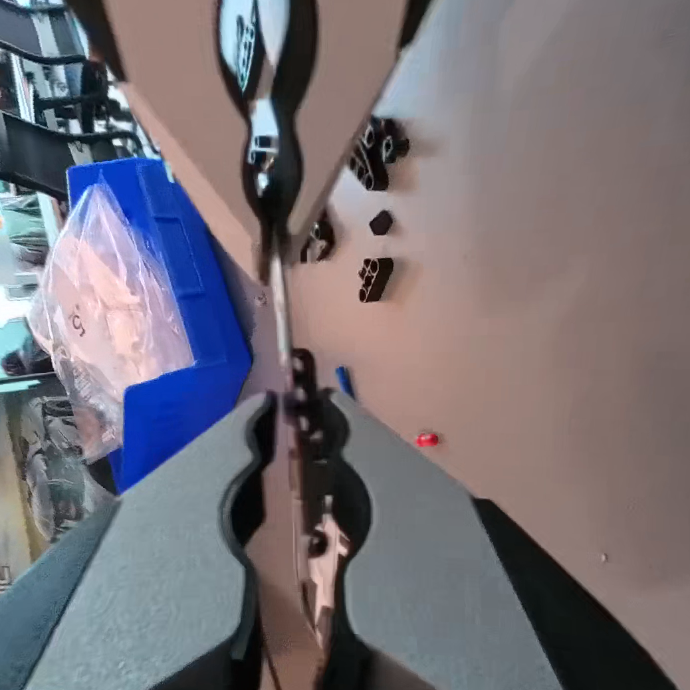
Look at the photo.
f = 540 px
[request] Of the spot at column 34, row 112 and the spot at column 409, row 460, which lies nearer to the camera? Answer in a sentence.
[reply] Of the spot at column 34, row 112 and the spot at column 409, row 460, the one in front from the camera's view is the spot at column 409, row 460.
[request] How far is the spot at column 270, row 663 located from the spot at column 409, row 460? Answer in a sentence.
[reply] The estimated distance from the spot at column 409, row 460 to the spot at column 270, row 663 is 49.1 centimetres.
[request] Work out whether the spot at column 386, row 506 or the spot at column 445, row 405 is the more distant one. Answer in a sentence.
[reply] Of the two, the spot at column 386, row 506 and the spot at column 445, row 405, the farther is the spot at column 445, row 405.
